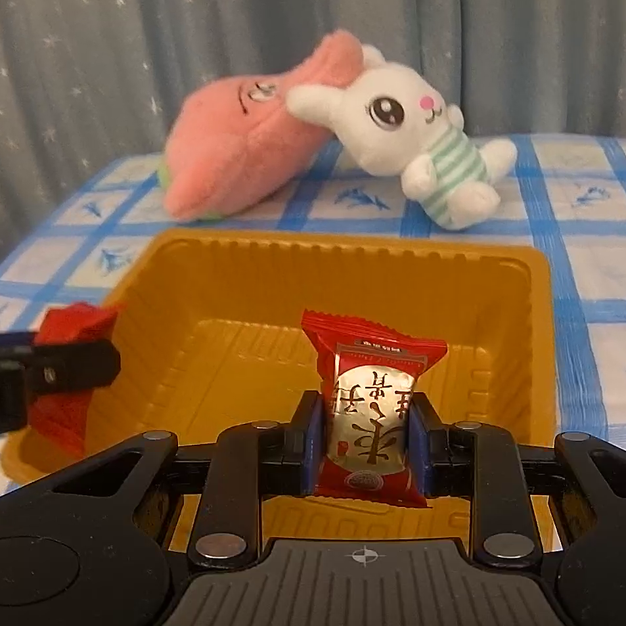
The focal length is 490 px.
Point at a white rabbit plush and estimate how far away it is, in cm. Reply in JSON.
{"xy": [392, 121], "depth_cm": 37.0}
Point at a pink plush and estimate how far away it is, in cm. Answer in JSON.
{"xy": [235, 144], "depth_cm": 41.7}
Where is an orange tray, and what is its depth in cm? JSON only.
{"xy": [209, 340], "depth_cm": 34.8}
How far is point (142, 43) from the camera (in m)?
0.603
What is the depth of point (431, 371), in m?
0.306
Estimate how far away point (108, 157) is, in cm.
75.4
